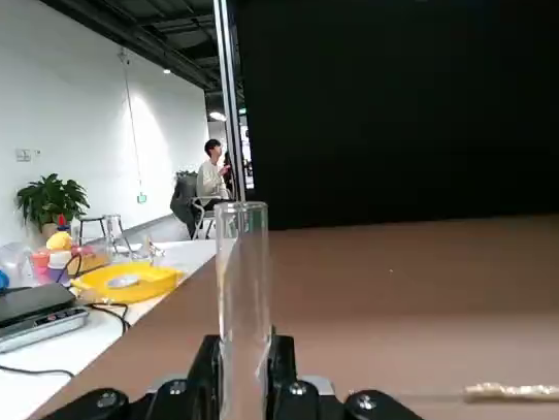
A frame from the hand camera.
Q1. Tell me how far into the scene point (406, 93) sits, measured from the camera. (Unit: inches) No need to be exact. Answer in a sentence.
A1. Point (406, 93) appears at a camera distance of 49 inches.

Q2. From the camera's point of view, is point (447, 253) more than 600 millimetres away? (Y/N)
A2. Y

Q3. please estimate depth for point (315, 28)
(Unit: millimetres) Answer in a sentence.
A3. The distance between the lens and point (315, 28) is 1259 millimetres.

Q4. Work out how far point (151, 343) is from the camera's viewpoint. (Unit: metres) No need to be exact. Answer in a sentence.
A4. Seen from the camera, point (151, 343) lies at a depth of 0.54 metres.

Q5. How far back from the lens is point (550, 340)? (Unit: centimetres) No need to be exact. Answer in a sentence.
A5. In camera coordinates, point (550, 340) has a depth of 45 centimetres.

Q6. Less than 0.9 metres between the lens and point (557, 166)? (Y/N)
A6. N

